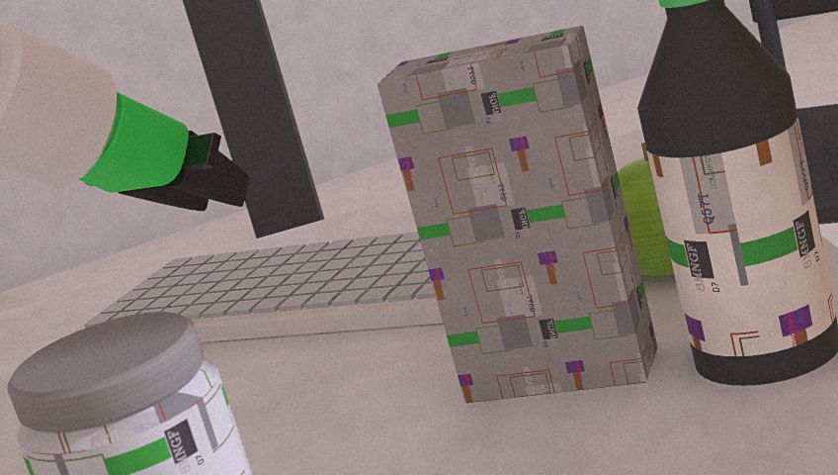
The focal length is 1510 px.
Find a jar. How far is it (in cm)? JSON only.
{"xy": [125, 403], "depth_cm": 49.4}
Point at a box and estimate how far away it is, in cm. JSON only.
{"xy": [522, 217], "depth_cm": 71.2}
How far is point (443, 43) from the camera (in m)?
4.45
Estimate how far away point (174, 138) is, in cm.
79.4
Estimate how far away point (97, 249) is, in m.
4.28
